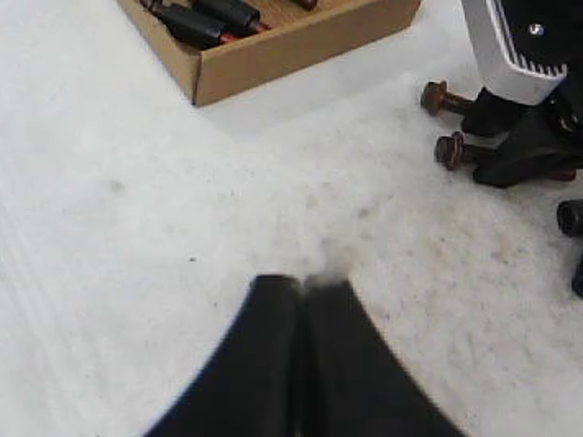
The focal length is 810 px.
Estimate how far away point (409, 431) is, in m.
0.077
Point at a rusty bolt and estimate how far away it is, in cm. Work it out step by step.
Pixel: (437, 101)
Edge pixels: (420, 99), (463, 97)
Span in pixels = sqrt((463 - 420)^2 + (99 - 97)^2) = 43 px
Actual span ≈ 2.4 cm
Depth = focal length * actual span / span in pixels = 810 * 2.4 / 43 = 45.2 cm
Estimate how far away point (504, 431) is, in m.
0.336
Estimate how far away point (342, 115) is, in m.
0.439
